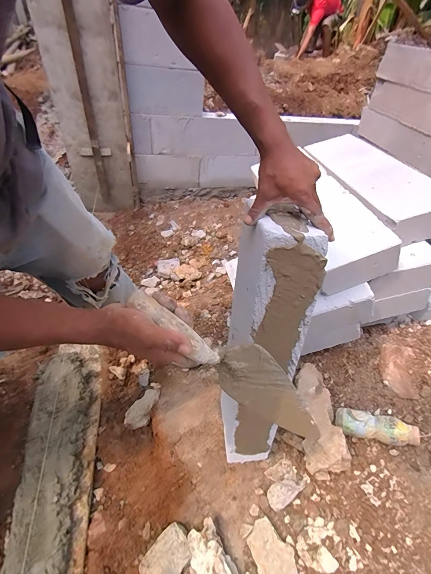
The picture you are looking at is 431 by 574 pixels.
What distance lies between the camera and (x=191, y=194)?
1.854 m

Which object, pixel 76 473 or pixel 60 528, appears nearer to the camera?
pixel 60 528

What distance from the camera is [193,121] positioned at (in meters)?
1.582

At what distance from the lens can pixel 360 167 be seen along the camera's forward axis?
99.8 centimetres

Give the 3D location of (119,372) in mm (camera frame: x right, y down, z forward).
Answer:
(-348, 307, 1084)

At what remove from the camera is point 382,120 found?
1063mm

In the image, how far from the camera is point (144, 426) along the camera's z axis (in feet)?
3.152

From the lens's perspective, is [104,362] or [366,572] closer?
[366,572]

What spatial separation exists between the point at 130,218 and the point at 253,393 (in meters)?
1.655

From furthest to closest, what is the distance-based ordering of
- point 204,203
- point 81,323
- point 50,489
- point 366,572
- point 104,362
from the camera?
point 204,203 > point 104,362 > point 50,489 > point 366,572 > point 81,323

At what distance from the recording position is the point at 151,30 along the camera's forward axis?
1278 mm

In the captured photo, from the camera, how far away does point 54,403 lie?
0.962 m

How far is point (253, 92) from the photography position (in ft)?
1.195

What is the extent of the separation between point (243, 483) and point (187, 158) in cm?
159.9

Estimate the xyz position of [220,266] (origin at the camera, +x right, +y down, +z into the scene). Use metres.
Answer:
(0.029, -0.104, 1.390)

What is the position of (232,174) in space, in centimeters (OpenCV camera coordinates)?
(11.7, -74.6, 184.9)

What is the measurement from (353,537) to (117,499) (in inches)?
24.02

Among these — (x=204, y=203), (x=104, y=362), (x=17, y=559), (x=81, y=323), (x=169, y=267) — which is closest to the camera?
(x=81, y=323)

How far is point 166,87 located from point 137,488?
171.4 cm

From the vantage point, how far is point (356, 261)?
0.680m

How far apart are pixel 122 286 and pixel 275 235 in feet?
1.462

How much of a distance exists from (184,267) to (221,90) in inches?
40.42

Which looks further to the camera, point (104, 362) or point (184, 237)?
point (184, 237)
